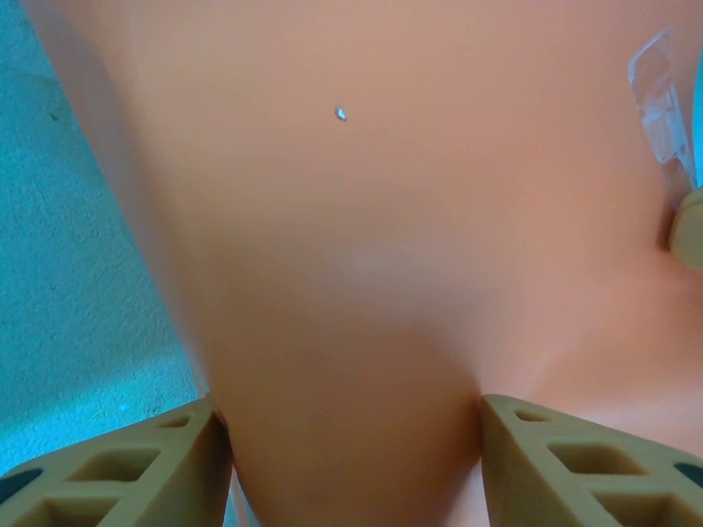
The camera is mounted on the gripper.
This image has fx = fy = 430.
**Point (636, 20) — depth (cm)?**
approximately 11.0 centimetres

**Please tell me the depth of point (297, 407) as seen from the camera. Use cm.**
approximately 8.4 centimetres

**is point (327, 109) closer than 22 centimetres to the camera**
yes

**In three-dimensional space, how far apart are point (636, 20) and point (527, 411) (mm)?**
approximately 104 millimetres

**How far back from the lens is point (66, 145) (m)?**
approximately 0.108 metres

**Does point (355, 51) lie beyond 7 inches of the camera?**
no

